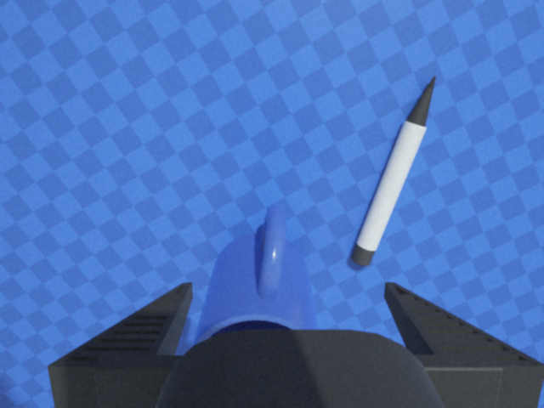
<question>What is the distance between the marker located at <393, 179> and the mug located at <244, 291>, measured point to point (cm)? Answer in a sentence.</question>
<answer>Measured point to point, the marker located at <393, 179> and the mug located at <244, 291> are 11.5 cm apart.</answer>
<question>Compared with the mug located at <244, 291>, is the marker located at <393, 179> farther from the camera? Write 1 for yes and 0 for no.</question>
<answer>1</answer>
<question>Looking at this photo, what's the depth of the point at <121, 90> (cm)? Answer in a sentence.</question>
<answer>The distance between the lens and the point at <121, 90> is 24.8 cm.</answer>
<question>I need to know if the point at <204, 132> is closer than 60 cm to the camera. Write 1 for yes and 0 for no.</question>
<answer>1</answer>
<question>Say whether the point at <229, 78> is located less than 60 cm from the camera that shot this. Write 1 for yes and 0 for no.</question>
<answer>1</answer>
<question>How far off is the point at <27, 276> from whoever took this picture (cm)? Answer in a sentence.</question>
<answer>Seen from the camera, the point at <27, 276> lies at a depth of 28.8 cm.</answer>
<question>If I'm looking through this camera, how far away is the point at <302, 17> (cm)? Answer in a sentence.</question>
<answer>The distance between the lens and the point at <302, 17> is 23.5 cm.</answer>
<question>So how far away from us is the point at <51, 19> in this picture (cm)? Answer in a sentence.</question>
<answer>The distance from the camera to the point at <51, 19> is 23.5 cm.</answer>
